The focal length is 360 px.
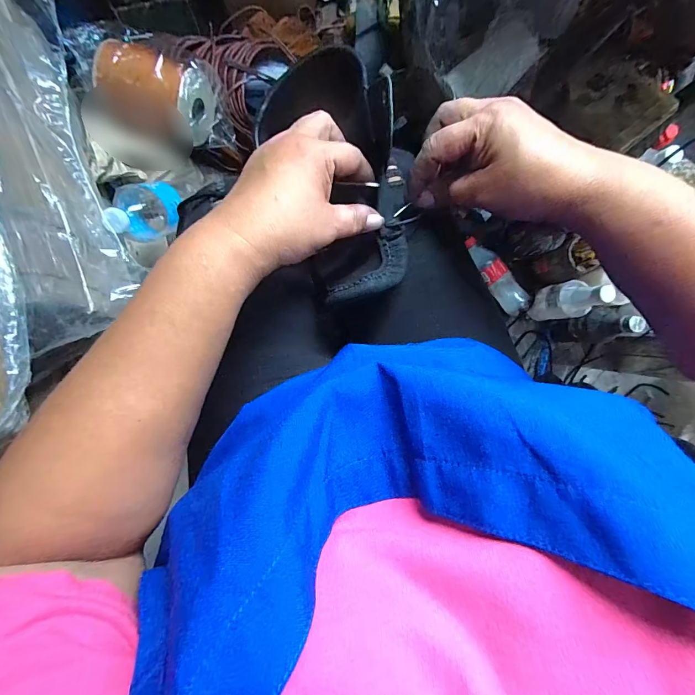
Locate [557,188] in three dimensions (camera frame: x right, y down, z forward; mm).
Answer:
(132, -100, 224)

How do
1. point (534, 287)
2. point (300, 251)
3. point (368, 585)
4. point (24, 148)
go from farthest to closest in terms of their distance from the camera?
point (534, 287)
point (24, 148)
point (300, 251)
point (368, 585)

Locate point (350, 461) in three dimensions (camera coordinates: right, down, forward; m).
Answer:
(0.002, 0.056, 0.177)

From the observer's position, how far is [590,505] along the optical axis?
0.12 metres

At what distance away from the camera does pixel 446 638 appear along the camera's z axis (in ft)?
0.42

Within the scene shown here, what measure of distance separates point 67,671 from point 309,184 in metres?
0.25

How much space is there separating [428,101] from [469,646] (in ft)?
1.78

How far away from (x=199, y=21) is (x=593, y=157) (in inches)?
29.36

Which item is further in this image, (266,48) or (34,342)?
(266,48)

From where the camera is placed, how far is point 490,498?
144mm

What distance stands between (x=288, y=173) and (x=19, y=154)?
34.8 cm

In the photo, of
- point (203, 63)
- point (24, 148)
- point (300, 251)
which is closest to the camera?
point (300, 251)

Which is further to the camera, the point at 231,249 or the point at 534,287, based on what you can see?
the point at 534,287

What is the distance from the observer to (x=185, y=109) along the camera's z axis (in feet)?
1.71

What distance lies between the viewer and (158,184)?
529mm

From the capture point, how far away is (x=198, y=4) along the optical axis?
0.62 m

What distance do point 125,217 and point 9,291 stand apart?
0.750 feet

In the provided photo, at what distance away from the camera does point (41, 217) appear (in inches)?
14.39

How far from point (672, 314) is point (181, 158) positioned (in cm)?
72.0

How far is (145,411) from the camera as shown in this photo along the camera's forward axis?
0.601 feet

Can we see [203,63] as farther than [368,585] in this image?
Yes

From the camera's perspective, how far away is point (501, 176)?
0.23 m

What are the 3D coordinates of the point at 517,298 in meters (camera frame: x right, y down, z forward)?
(0.344, -0.099, 0.722)
